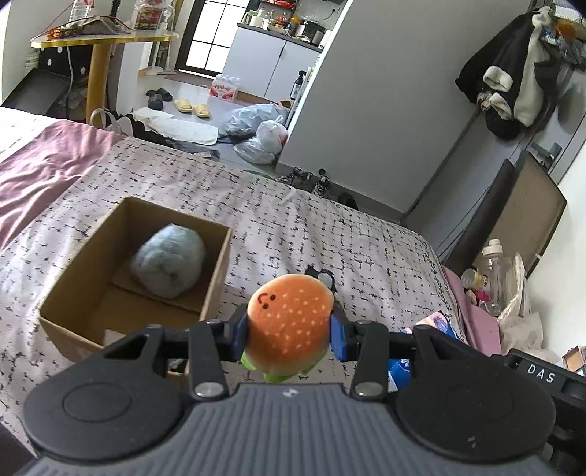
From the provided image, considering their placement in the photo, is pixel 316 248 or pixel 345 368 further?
pixel 316 248

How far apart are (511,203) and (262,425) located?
2.781 feet

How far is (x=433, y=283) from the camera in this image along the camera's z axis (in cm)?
53.0

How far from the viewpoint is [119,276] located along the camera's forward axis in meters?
0.300

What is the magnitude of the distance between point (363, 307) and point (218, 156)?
126.5 centimetres

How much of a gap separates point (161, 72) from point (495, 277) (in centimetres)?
312.8

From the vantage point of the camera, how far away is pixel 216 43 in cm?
224.0

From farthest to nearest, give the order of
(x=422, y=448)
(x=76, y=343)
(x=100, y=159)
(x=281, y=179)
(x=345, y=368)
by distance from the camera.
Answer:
(x=281, y=179) > (x=100, y=159) > (x=345, y=368) > (x=76, y=343) > (x=422, y=448)

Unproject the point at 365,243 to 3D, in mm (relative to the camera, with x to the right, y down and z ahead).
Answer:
(158, -4, 555)

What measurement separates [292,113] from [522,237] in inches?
54.17

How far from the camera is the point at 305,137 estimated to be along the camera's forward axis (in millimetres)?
1396

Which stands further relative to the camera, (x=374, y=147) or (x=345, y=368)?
(x=374, y=147)

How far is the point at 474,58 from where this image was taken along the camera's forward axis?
2.712 feet

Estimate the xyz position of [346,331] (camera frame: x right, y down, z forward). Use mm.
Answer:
(23, 34, 102)

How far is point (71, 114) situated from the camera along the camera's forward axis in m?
0.913

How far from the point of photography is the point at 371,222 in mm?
621

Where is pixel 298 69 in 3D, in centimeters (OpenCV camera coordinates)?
(7.9, -155.2, 204.1)

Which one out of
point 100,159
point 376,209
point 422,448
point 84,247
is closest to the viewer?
point 422,448

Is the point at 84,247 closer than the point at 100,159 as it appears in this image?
Yes

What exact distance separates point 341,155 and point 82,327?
4.763ft

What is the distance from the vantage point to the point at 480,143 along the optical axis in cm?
109.3

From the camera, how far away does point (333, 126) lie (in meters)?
1.337

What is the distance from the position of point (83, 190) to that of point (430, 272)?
0.741 meters
